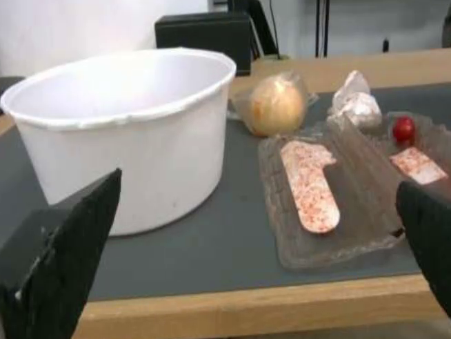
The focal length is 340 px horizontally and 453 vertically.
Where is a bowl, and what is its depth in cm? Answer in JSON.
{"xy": [121, 131], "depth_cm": 25.0}
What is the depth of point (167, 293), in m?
0.250
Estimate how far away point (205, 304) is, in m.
0.240
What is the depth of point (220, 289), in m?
0.248
